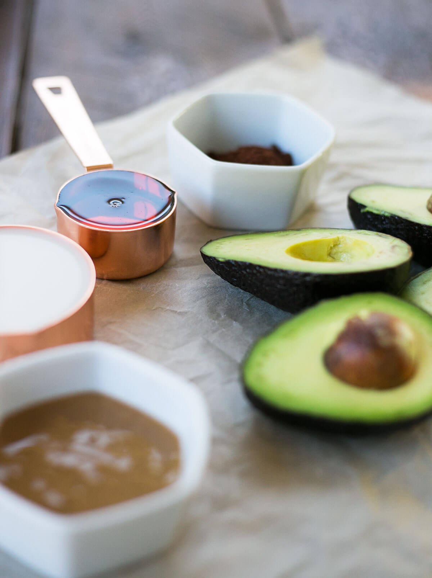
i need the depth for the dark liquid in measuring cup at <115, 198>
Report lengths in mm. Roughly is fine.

475 mm

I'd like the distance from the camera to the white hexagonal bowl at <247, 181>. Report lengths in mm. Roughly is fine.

500 mm

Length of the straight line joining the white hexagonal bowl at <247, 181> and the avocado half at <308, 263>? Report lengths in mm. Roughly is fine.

92 mm

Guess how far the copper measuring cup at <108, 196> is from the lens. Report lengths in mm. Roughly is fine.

476 mm

